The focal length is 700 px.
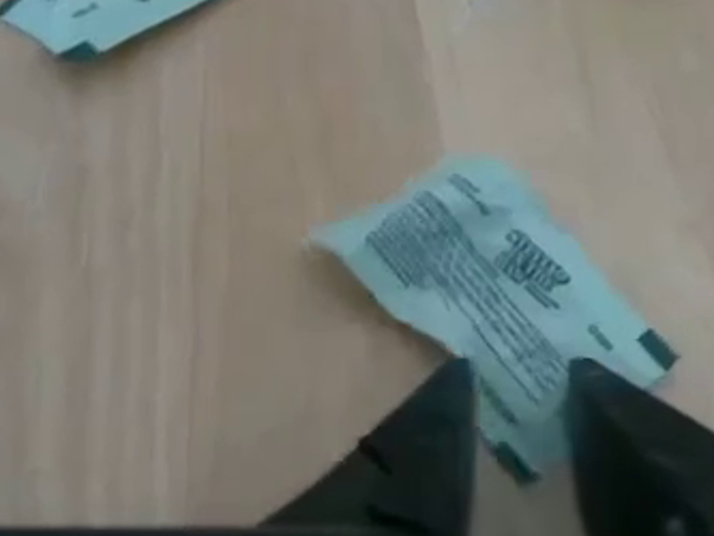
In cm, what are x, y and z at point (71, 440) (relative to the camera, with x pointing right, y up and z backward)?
(-4.1, -2.5, -10.7)

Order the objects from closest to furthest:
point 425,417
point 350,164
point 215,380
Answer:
point 425,417
point 215,380
point 350,164

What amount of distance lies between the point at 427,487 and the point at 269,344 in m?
0.054

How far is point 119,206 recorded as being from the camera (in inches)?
4.97

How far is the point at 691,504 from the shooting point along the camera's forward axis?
59mm

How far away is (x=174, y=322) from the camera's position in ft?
0.379

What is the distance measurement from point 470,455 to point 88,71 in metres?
0.105

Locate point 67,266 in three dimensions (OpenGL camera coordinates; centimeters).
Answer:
(-4.7, 0.0, -12.1)

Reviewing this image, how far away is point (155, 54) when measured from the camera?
0.144m

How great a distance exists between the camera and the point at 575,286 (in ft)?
0.386

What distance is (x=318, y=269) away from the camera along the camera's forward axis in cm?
12.1

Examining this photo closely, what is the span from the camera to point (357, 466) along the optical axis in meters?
0.070

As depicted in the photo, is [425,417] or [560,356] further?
[560,356]

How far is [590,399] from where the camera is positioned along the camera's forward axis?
8.6cm

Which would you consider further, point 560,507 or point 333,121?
point 333,121

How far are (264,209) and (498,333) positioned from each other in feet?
0.153

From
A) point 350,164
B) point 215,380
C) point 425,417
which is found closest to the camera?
point 425,417

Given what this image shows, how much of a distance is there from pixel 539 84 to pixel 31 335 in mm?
105

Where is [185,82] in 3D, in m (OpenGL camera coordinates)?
(-0.033, 0.036, -0.141)

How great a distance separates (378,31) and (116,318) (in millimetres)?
79

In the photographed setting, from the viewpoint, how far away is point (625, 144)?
0.442ft

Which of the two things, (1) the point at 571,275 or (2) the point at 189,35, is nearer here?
(1) the point at 571,275

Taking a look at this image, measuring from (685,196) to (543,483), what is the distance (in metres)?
0.065
